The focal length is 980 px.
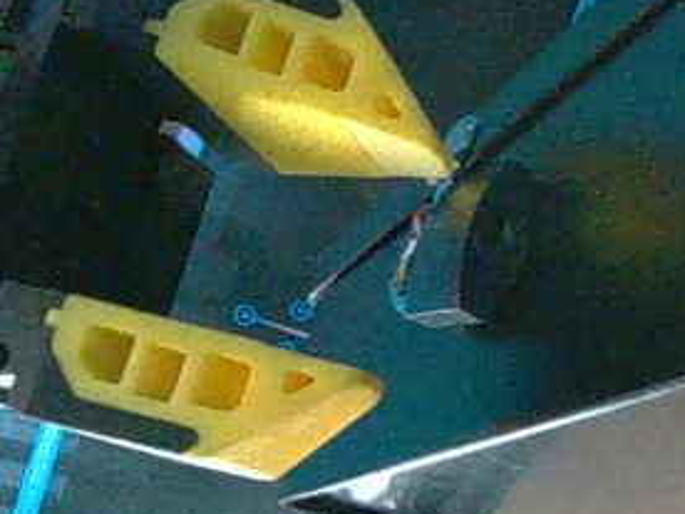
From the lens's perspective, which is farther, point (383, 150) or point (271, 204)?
point (271, 204)

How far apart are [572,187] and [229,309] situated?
1.916 feet

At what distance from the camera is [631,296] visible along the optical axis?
0.149m

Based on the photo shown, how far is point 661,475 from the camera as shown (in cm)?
18.8

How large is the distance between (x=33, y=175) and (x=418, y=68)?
1.695 feet

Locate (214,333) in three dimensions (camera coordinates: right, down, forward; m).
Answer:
(-0.025, 0.016, 0.196)

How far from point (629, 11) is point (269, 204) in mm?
556

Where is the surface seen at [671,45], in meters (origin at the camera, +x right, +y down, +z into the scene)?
(0.054, -0.034, 0.160)

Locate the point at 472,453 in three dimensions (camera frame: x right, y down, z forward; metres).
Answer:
(0.026, 0.039, 0.191)

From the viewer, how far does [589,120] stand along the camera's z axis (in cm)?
18.0

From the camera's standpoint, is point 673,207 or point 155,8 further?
point 155,8

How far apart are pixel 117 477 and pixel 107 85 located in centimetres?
61.3

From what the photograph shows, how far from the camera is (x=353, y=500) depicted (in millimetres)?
270

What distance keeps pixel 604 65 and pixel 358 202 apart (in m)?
0.550

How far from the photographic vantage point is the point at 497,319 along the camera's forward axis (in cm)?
19.0

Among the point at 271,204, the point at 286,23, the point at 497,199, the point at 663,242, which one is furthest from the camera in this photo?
the point at 271,204

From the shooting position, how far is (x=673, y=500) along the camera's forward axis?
210mm

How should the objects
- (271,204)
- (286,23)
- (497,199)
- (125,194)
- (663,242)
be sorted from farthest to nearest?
(271,204), (125,194), (286,23), (497,199), (663,242)

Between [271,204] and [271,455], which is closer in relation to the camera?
[271,455]

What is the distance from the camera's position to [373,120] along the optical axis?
205mm

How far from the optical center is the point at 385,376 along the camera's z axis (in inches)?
9.41

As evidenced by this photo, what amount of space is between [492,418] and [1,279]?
0.355 ft

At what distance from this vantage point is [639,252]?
151 millimetres
